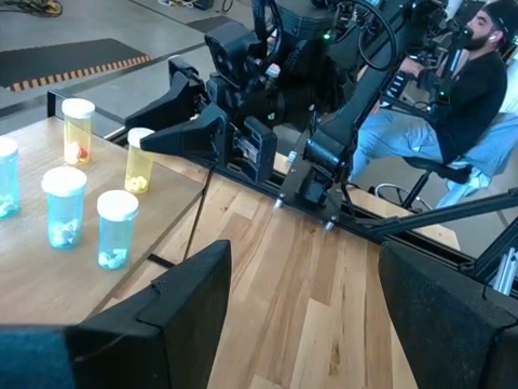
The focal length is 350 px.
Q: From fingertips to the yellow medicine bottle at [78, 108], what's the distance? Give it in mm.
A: 313
